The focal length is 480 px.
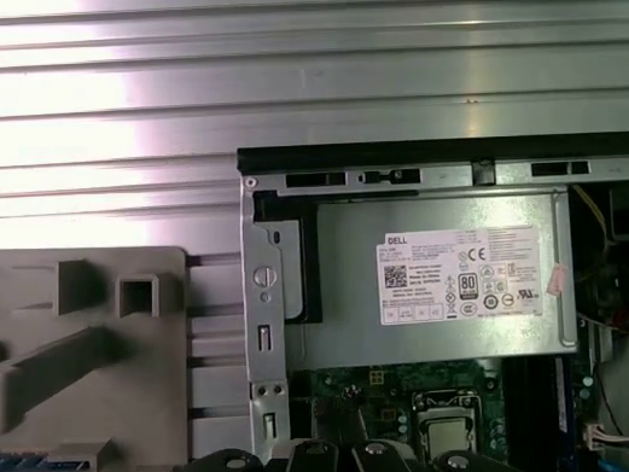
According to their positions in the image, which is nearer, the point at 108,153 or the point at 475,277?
the point at 475,277

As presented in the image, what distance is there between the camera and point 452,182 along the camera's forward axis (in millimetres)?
217

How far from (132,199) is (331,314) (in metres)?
0.223

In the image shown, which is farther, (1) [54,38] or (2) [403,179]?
(1) [54,38]

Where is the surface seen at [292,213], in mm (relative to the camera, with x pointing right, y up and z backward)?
(-10, 10, -211)

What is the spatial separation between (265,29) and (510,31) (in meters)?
0.199

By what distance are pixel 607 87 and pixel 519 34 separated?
85mm

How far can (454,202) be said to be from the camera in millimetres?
225

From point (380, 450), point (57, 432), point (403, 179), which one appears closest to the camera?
point (380, 450)

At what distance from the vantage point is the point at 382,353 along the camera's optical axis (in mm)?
224

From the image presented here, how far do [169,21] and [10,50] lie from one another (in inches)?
5.09

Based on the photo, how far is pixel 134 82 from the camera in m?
0.374

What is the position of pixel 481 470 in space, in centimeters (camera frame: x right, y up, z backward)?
(3.9, -5.5, -11.4)

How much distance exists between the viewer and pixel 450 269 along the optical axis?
225 mm

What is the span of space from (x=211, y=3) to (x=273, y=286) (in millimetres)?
276

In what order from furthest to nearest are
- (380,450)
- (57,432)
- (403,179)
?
1. (57,432)
2. (403,179)
3. (380,450)

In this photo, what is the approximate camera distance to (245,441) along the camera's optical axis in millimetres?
373

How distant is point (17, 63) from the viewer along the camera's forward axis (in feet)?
1.219

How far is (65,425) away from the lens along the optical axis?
0.361m

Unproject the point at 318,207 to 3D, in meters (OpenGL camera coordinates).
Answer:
(0.002, 0.013, -0.218)

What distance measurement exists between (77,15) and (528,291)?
0.383 meters

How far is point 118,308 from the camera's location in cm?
32.8

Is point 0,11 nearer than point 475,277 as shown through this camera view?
No
